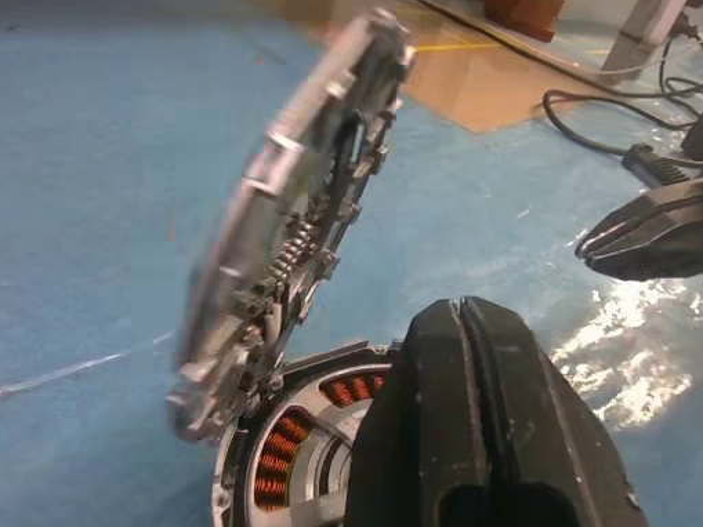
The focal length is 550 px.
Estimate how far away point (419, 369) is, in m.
0.073
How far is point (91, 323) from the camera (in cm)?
17.8
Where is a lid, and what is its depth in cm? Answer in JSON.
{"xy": [245, 335], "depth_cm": 9.4}
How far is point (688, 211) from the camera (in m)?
0.196
